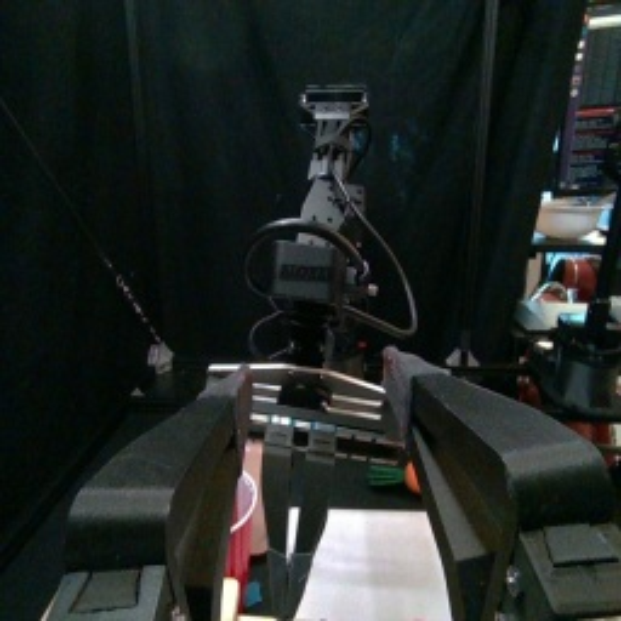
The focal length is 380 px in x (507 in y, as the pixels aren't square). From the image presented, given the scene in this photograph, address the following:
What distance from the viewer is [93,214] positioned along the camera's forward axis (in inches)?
24.87

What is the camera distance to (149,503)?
71 millimetres

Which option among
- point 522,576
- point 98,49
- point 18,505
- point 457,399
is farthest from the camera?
point 98,49

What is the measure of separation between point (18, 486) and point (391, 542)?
47.9 cm

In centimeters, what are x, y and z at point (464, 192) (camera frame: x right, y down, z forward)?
(32.6, -18.8, 79.9)

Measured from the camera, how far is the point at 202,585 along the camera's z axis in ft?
0.323

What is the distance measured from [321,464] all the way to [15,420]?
1.439ft

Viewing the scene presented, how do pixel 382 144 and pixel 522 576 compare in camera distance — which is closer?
pixel 522 576

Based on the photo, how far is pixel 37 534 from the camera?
477 millimetres

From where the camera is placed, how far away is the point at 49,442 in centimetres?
53.6

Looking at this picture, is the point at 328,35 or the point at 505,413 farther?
the point at 328,35

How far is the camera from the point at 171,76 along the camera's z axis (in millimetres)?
763

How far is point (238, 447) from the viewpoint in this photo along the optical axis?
124 mm

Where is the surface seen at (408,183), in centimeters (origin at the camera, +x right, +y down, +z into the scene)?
(20.8, -20.4, 80.4)

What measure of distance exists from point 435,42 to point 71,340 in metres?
0.779

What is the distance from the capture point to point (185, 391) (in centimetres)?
76.7

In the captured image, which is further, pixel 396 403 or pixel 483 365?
pixel 483 365

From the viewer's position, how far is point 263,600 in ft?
1.307

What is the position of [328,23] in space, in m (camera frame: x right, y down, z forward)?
(0.036, -0.428, 0.745)

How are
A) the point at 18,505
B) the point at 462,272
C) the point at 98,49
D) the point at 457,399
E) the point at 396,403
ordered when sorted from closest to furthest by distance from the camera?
the point at 457,399, the point at 396,403, the point at 18,505, the point at 98,49, the point at 462,272

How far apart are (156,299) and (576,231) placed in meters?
1.088

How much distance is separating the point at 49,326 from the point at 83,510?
572 mm
